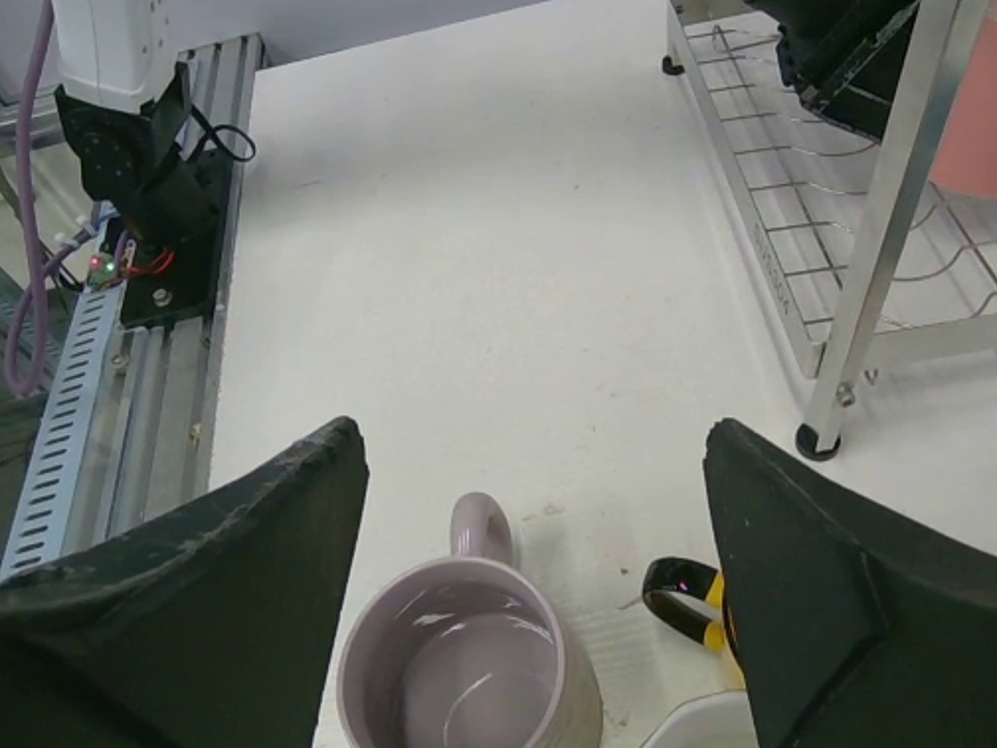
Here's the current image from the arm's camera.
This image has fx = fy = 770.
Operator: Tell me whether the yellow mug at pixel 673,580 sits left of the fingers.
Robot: No
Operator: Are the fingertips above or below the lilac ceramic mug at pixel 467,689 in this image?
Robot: Above
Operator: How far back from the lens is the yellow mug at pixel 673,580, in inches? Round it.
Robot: 12
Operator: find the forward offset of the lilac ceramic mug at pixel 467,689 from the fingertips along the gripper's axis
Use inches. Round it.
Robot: 1
